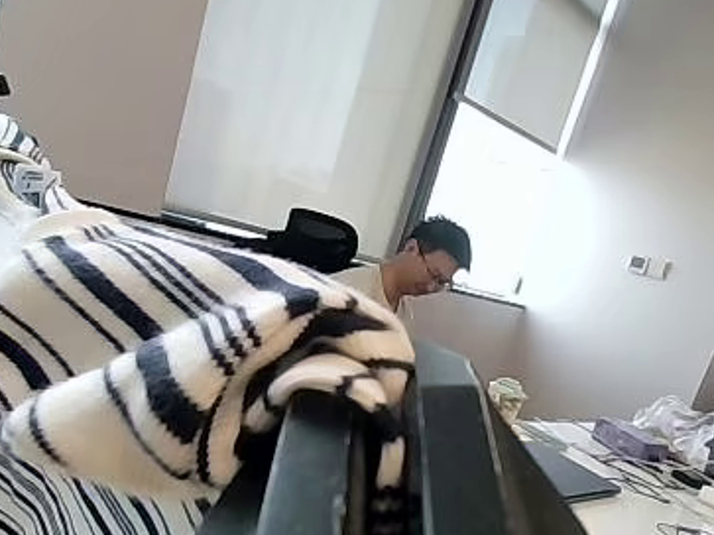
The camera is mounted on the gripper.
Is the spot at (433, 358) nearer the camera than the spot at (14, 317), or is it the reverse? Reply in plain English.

The spot at (433, 358) is closer to the camera.

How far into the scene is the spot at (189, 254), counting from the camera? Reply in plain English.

The camera is 101 millimetres from the spot at (189, 254).

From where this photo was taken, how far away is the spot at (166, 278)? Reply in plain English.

The camera is 100 millimetres from the spot at (166, 278).

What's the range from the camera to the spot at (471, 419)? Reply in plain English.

64 millimetres or so.

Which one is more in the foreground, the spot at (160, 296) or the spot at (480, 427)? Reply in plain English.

The spot at (480, 427) is closest.

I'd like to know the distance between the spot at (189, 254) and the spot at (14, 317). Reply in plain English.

~38 millimetres

